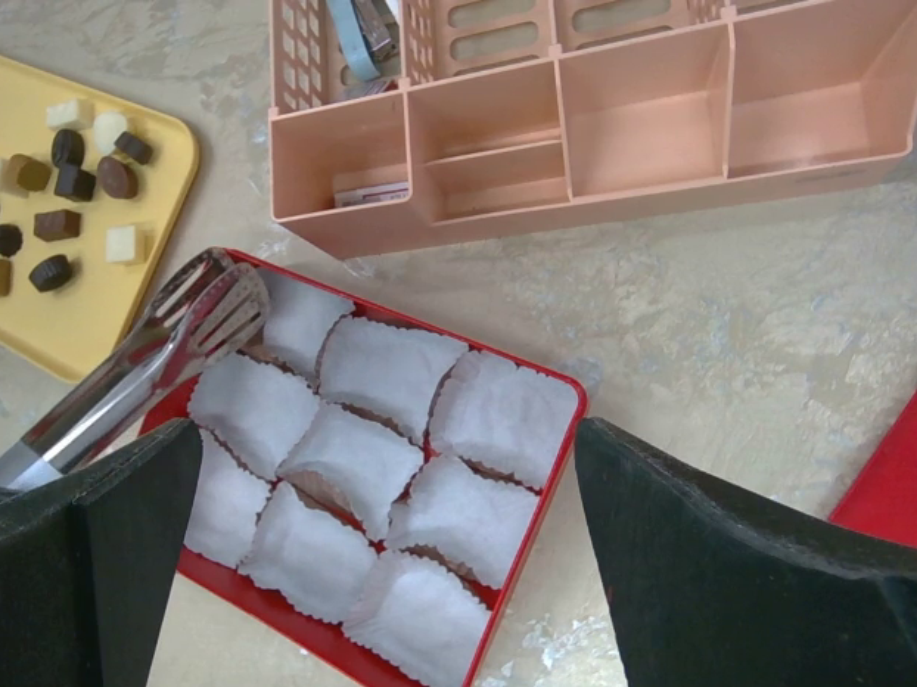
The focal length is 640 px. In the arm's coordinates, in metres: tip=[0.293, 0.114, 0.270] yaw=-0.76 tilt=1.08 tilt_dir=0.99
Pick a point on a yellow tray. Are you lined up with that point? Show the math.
Yellow tray: at (65, 325)
Where the gripper would land, going straight down: (525, 451)
Gap right in the image ≈ -0.360 m
Gap up in the image ≈ 0.102 m
Image right, in the arm's axes = (cos(yaw), sin(yaw)) = (cos(-0.76), sin(-0.76)) = (0.725, -0.689)
Image up, in the arm's axes = (-sin(yaw), cos(yaw)) = (0.689, 0.725)
Move = gap right × image right + gap up × image up = -0.360 × (0.725, -0.689) + 0.102 × (0.689, 0.725) = (-0.191, 0.322) m
New position = tip + move = (0.293, 0.114) + (-0.191, 0.322) = (0.102, 0.436) m
Distance to move = √((-0.191)² + 0.322²) = 0.374 m
Lined up (within 0.02 m)? 0.374 ≥ 0.02, so no
